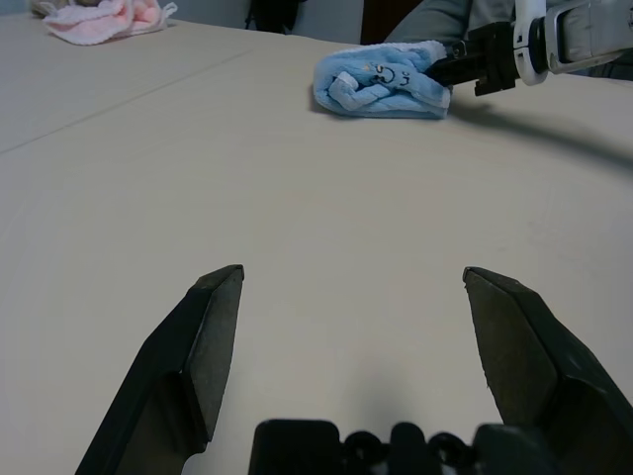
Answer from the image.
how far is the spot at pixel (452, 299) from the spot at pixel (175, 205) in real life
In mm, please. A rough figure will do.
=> 214 mm
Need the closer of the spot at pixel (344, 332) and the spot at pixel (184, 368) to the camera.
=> the spot at pixel (184, 368)
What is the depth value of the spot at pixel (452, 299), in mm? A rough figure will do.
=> 242 mm
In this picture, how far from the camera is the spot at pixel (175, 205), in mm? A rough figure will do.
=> 305 mm
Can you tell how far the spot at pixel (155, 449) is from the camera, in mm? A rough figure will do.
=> 69 mm
